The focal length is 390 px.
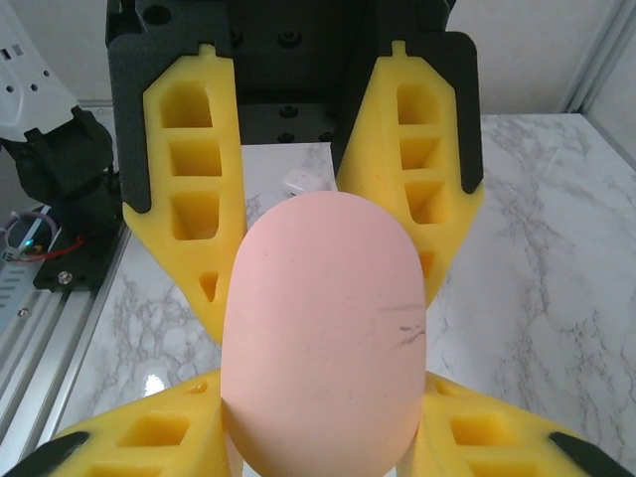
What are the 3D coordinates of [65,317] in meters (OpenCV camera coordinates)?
(-0.266, 0.083, 0.401)

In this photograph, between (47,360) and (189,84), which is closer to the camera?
(189,84)

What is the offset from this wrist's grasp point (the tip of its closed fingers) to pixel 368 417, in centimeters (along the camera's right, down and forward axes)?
(0.8, -0.2, -2.2)

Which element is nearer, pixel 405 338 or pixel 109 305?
pixel 405 338

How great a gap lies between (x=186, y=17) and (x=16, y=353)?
0.419 m

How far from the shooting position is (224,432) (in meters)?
0.072

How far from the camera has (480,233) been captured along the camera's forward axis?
0.484 meters

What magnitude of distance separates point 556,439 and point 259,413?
50 millimetres

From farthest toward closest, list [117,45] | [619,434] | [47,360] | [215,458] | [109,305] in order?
[109,305] → [47,360] → [619,434] → [117,45] → [215,458]

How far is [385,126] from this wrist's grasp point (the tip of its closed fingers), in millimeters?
66

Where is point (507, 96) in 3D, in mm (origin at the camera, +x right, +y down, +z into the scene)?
(353, -266, 724)

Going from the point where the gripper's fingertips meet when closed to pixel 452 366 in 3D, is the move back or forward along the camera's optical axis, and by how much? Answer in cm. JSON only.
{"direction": "forward", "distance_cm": 27.3}

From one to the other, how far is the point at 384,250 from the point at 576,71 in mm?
817

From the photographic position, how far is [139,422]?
0.069m

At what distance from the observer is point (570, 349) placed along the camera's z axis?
1.240ft

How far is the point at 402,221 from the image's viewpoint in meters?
0.095

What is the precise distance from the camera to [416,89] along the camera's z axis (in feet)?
0.329

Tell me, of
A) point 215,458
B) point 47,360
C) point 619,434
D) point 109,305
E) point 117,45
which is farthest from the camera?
point 109,305

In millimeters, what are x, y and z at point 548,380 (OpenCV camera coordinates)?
(212, 132, 358)

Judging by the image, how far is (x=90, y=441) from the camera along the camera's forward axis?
6.1 centimetres

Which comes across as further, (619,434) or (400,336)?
(619,434)

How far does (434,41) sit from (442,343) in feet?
1.099

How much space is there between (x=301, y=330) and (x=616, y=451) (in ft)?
1.251

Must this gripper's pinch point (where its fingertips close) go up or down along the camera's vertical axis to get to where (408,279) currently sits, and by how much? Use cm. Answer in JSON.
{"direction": "up", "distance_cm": 2.7}

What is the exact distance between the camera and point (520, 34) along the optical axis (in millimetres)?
641

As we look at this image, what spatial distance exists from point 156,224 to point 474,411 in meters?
0.075

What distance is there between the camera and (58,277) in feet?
1.380
